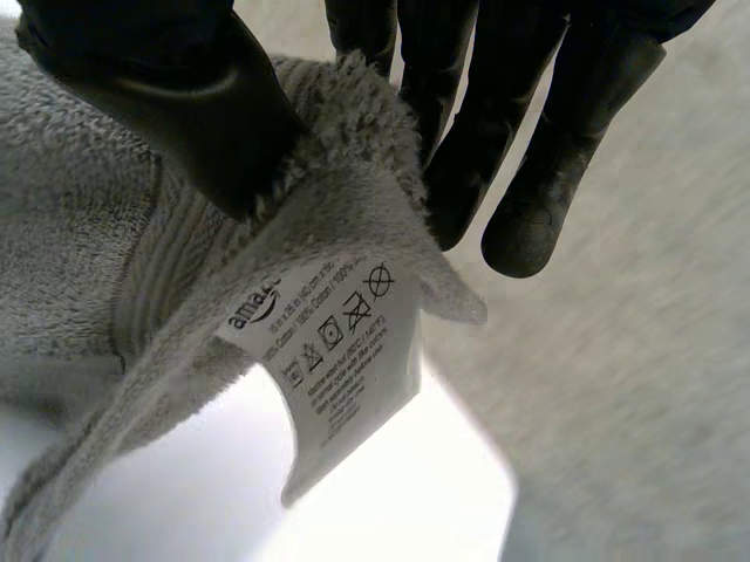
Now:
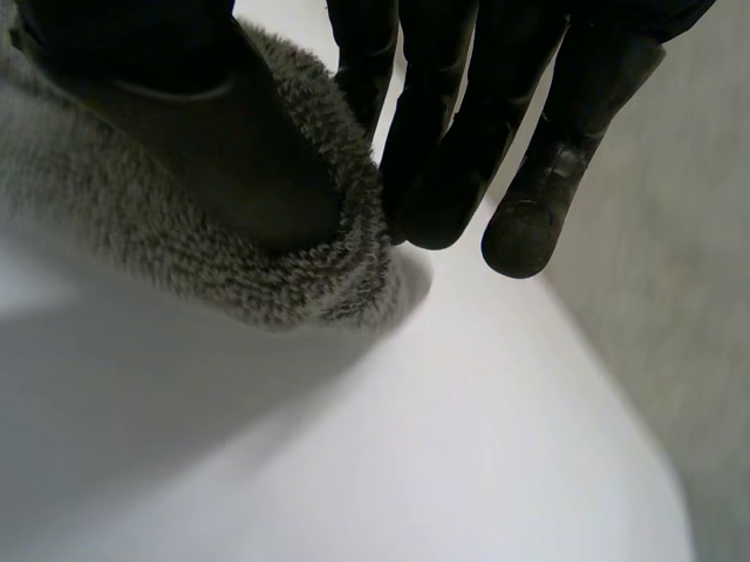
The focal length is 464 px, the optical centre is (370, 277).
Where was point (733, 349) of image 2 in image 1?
[536, 375]
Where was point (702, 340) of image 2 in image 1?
[516, 370]
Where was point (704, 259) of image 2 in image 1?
[507, 308]
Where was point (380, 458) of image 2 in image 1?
[207, 477]
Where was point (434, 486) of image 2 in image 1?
[252, 495]
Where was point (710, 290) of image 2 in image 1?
[515, 332]
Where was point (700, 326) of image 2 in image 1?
[512, 359]
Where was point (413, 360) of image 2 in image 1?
[245, 408]
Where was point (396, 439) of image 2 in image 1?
[222, 464]
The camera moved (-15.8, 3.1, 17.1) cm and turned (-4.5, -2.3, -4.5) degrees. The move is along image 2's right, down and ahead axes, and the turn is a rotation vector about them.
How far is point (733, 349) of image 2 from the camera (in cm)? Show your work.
In image 1: (536, 375)
Lens distortion: small
Corrected for the turn = (536, 375) rotated by (4.5, 2.3, 4.5) degrees = (548, 352)
Shift in x = 548 - 733 = -185 px
Pixels from centre = 548 - 370 = 178 px
Depth = (focal length · move right - pixels from centre · move ahead) / shift = (464 · (-15.8) - 178 · 17.1) / (-185) = (-7331.2 - 3043.8) / (-185) = -10375 / (-185) = 56.1 cm
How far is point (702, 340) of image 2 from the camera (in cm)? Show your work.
In image 1: (516, 370)
Lens distortion: small
Corrected for the turn = (516, 370) rotated by (4.5, 2.3, 4.5) degrees = (528, 345)
Shift in x = 528 - 702 = -174 px
Pixels from centre = 528 - 370 = 158 px
Depth = (focal length · move right - pixels from centre · move ahead) / shift = (464 · (-15.8) - 158 · 17.1) / (-174) = (-7331.2 - 2701.8) / (-174) = -10033 / (-174) = 57.7 cm
